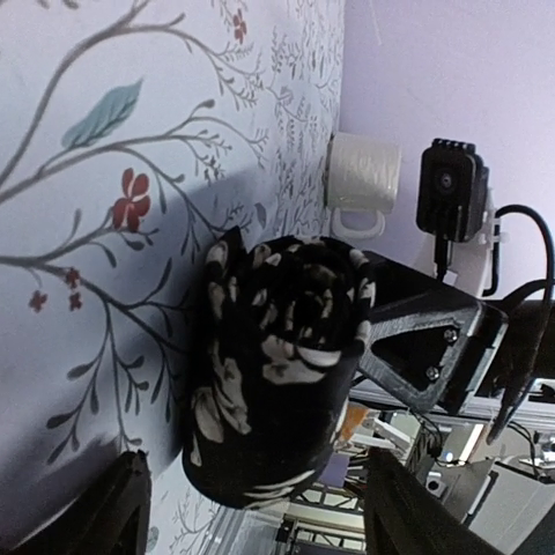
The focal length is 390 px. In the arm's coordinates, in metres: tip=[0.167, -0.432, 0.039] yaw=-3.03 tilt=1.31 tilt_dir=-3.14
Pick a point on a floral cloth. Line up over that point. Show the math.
Floral cloth: pixel (80, 143)
Going straight down, the gripper lands at: (136, 439)
Offset right in the picture ≈ 0.007 m (measured parallel to the ground, though from here the point appears left of the landing spot)
Offset up in the picture ≈ 0.079 m
Picture right, in the arm's axes = (cos(yaw), sin(yaw)) = (cos(-3.03), sin(-3.03)) = (-0.994, -0.111)
Picture up, in the arm's axes = (-sin(yaw), cos(yaw)) = (0.111, -0.994)
Move = offset right · picture right + offset up · picture up = 0.007 · (-0.994, -0.111) + 0.079 · (0.111, -0.994) = (0.002, -0.079) m
New position = tip + move = (0.167, -0.432) + (0.002, -0.079) = (0.169, -0.511) m
Distance to move = √(0.002² + (-0.079)²) = 0.079 m
Lined up before the move (within 0.02 m)? 0.079 ≥ 0.02, so no
